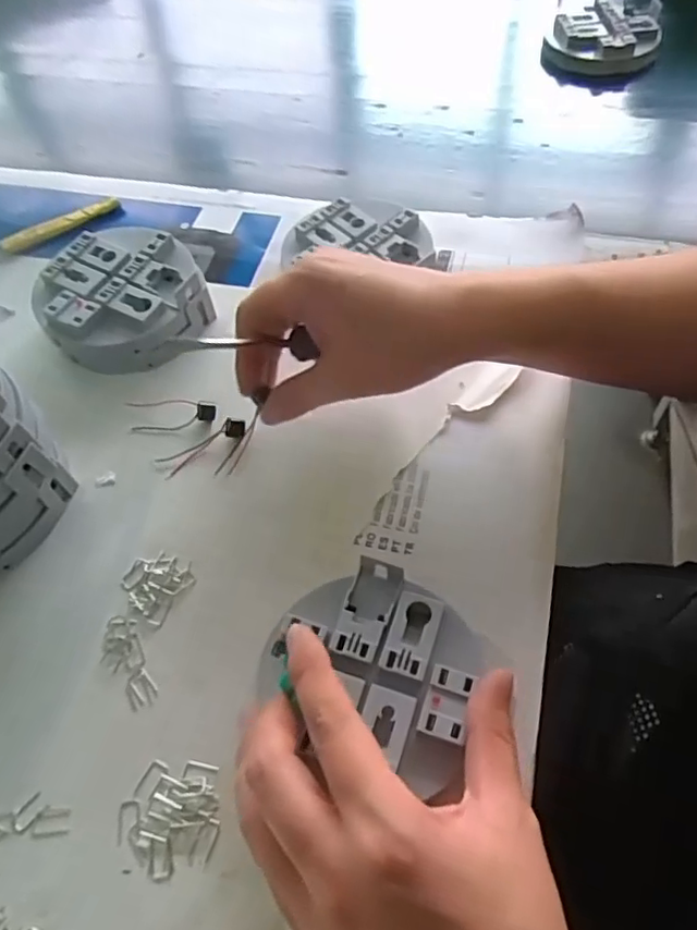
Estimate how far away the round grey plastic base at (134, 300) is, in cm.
43.0
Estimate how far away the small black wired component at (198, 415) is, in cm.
39.7
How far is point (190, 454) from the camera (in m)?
0.379
